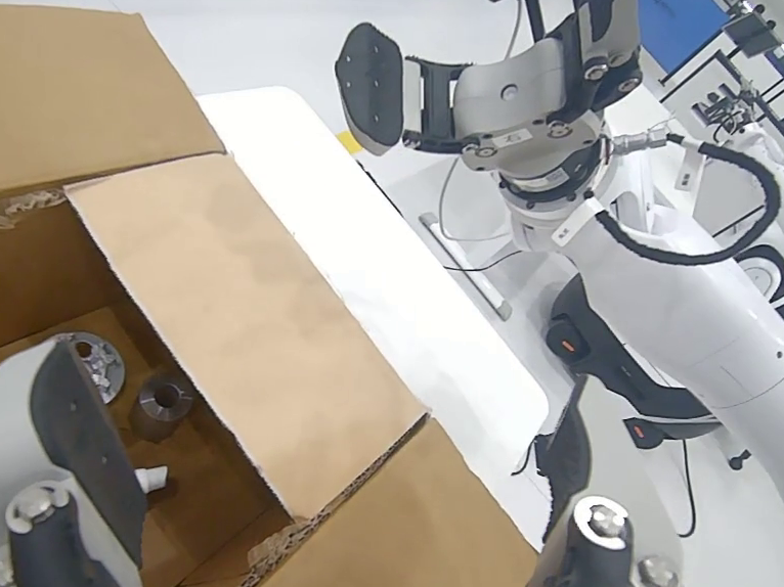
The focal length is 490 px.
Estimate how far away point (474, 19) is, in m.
3.284
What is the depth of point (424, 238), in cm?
182.5
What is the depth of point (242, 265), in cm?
30.8
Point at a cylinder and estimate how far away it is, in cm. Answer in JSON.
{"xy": [164, 404], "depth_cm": 36.4}
